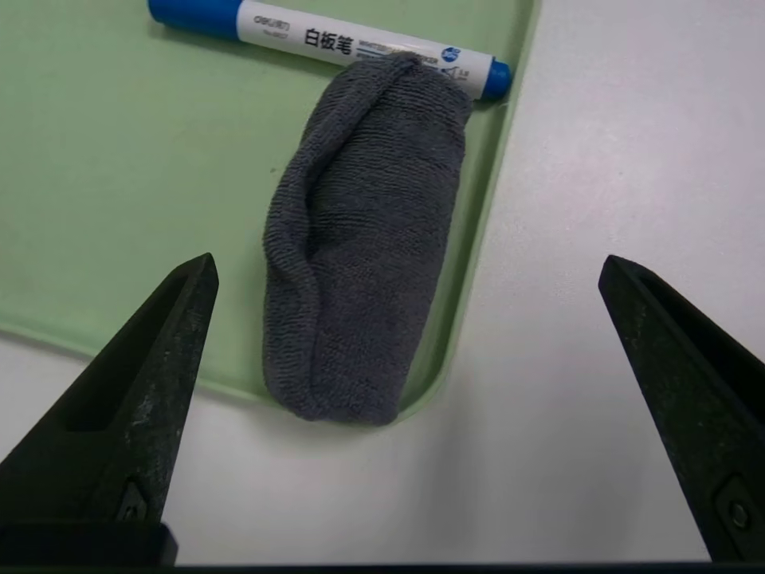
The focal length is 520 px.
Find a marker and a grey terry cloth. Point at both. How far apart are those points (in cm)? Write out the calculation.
Marker: at (331, 41), depth ≈ 19.7 cm
Grey terry cloth: at (366, 190), depth ≈ 16.0 cm
Gap across the image ≈ 6.6 cm
Depth gap = 19.7 - 16.0 = 3.7 cm
Total distance = √(gap across the image² + depth gap²) = √(6.6² + 3.7²) = 7.6 cm
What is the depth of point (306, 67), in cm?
21.2
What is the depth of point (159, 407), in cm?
8.5
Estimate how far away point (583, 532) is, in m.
0.192
